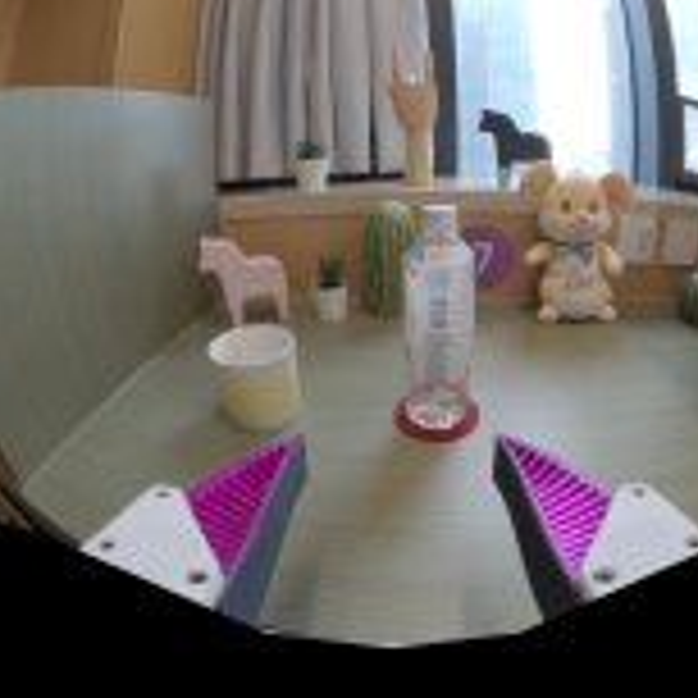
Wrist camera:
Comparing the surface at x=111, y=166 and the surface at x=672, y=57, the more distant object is the surface at x=672, y=57.
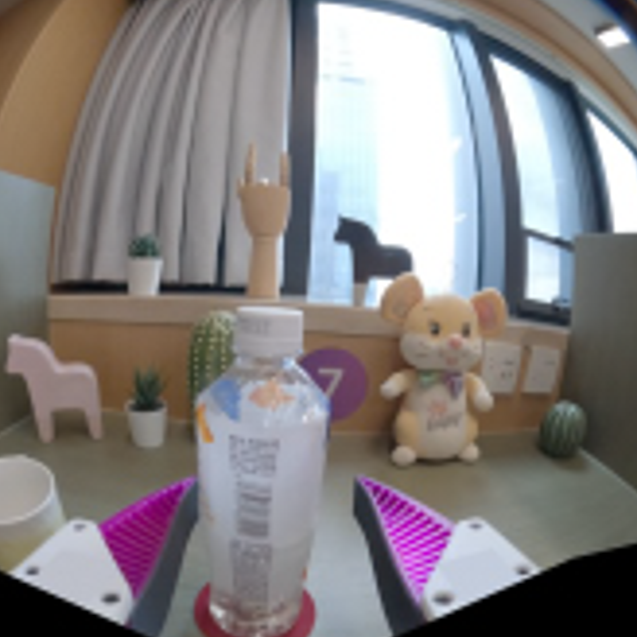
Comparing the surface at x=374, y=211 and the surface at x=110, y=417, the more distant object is the surface at x=374, y=211.
